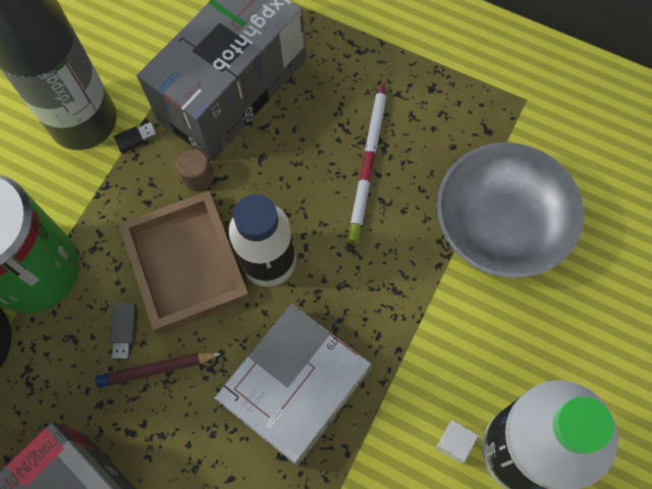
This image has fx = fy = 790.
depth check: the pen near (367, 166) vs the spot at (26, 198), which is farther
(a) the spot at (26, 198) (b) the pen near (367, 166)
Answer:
(b)
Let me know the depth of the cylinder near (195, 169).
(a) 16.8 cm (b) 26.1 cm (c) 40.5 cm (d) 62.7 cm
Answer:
(d)
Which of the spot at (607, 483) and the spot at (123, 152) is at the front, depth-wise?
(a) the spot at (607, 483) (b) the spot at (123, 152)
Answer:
(a)
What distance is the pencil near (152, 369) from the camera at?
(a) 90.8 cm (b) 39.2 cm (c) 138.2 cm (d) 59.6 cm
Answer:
(d)
